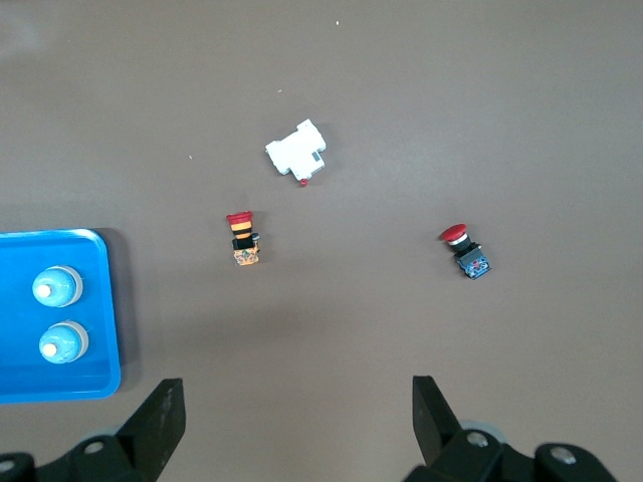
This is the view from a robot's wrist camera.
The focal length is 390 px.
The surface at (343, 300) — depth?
Around 59.8 cm

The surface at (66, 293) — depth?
Around 58.0 cm

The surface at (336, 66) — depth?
Around 56.8 cm

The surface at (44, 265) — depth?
Around 60.4 cm

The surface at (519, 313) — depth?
Around 59.2 cm

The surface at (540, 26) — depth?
Around 55.4 cm

